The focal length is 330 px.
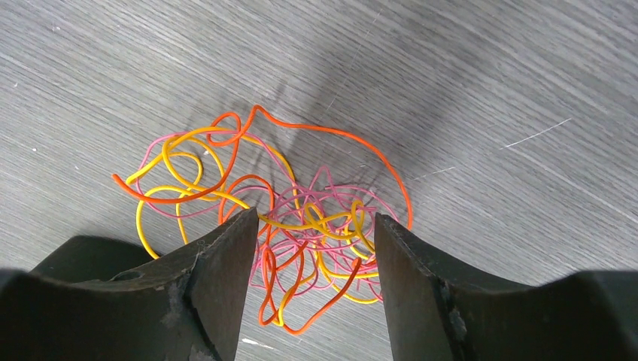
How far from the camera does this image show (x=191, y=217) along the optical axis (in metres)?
0.207

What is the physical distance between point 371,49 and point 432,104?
0.125 ft

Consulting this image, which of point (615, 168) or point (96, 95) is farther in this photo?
point (96, 95)

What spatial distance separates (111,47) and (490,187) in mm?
205

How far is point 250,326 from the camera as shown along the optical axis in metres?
0.250

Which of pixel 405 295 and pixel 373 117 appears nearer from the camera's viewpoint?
pixel 405 295

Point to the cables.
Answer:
(301, 218)

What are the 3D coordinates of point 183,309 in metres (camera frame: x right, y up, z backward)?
(-0.030, -0.028, -0.070)

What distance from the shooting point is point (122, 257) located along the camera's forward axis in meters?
0.216

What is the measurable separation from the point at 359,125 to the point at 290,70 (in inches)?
1.67

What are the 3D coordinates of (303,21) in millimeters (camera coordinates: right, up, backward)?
(-8, 71, -143)

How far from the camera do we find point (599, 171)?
0.154 meters

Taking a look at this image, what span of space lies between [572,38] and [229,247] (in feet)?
0.510

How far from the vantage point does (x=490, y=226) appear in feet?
0.580

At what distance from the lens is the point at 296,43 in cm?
14.8

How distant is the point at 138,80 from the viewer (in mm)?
168

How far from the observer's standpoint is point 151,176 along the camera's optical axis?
19.6cm

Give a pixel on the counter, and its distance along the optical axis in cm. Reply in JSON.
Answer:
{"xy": [490, 75], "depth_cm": 14.1}

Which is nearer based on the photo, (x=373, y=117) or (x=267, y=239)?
(x=373, y=117)
